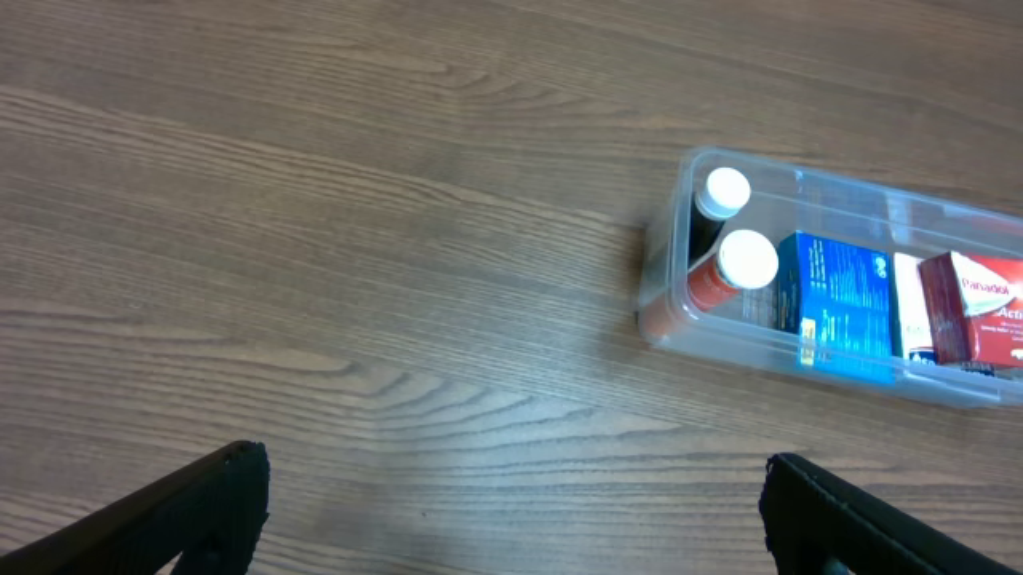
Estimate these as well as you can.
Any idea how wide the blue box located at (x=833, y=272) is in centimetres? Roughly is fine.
9

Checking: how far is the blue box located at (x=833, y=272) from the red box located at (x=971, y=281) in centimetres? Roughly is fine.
9

